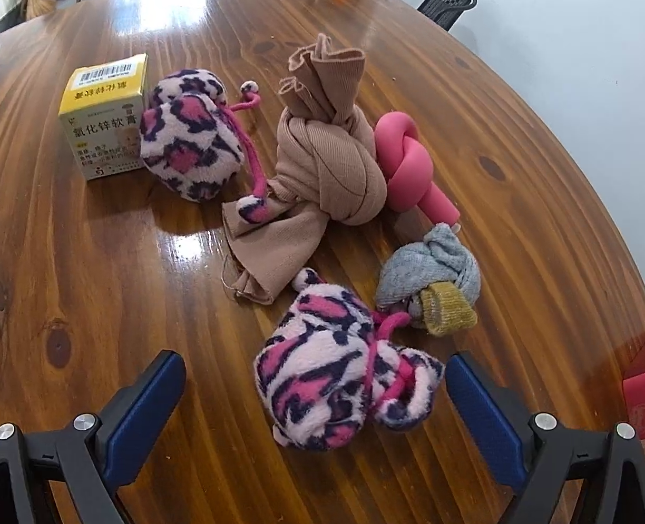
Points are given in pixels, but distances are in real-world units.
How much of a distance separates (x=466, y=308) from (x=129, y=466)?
14.1cm

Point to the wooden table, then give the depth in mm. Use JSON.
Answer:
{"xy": [46, 258], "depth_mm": 128}

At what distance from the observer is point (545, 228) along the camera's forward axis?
232mm

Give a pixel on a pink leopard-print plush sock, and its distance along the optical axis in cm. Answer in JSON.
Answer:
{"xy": [341, 374], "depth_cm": 9.7}

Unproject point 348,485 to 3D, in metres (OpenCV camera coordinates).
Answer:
(0.012, 0.098, 0.118)

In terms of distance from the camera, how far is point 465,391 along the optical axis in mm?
99

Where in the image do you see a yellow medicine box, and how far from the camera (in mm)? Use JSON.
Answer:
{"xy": [109, 121], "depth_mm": 129}

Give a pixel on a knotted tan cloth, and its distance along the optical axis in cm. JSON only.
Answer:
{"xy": [325, 169], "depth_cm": 13.9}

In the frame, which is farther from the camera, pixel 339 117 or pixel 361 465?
pixel 339 117

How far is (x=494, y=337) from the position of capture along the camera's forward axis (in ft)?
0.56

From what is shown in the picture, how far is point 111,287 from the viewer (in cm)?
13.3

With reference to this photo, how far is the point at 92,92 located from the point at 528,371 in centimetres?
29.2

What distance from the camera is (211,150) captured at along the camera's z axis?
144mm

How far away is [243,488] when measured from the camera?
108 mm

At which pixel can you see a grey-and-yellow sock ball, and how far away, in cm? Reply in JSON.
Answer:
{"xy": [433, 289], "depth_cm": 13.4}

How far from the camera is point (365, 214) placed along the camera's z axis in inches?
6.12

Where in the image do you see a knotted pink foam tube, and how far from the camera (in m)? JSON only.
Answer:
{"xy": [407, 164], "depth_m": 0.161}

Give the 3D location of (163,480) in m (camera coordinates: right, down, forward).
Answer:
(-0.065, 0.091, 0.101)

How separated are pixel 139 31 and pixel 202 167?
0.875ft

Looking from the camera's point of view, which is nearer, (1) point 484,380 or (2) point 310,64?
(1) point 484,380

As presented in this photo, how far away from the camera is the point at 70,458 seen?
0.159 feet

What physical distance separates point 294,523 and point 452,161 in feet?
0.84
